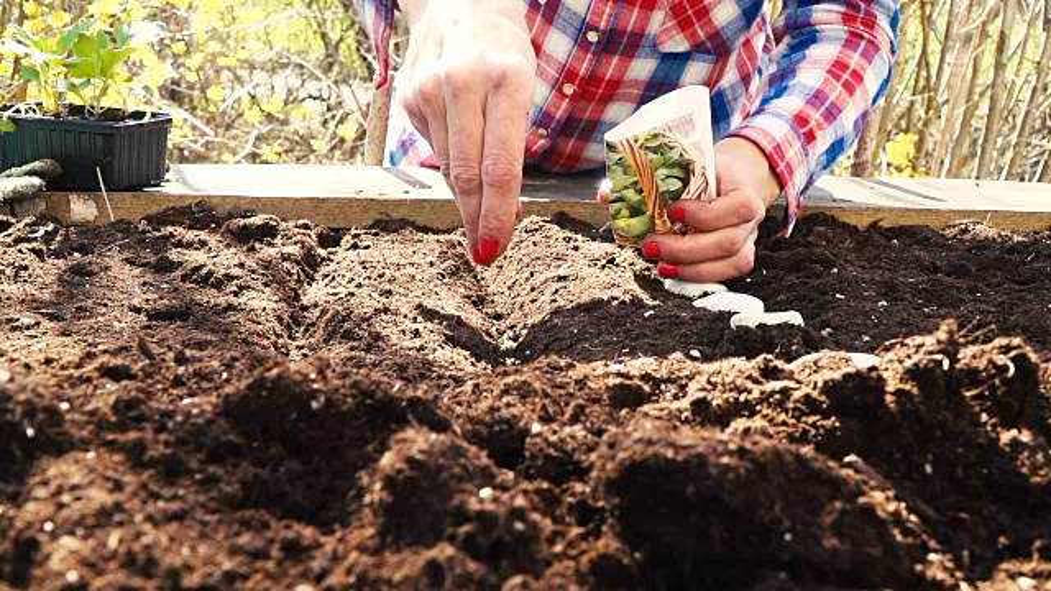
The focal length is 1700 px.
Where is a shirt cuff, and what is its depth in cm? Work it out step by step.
Pixel: (782, 156)
Endpoints: (764, 112), (802, 210)
Apparent size = sqrt((802 - 764)^2 + (210 - 112)^2) = 105 px
True size: about 7.6 cm
Distance from the camera = focal length * true size / apparent size = 1700 * 7.6 / 105 = 123.0 cm
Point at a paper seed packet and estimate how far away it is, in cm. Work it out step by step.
Pixel: (659, 164)
Endpoints: (623, 243), (695, 86)
Apparent size = sqrt((695 - 623)^2 + (243 - 86)^2) = 173 px
True size: about 10.9 cm
Distance from the camera = focal length * true size / apparent size = 1700 * 10.9 / 173 = 107.1 cm
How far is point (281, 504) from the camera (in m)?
0.733
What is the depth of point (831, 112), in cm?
127.8
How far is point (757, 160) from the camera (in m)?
1.190
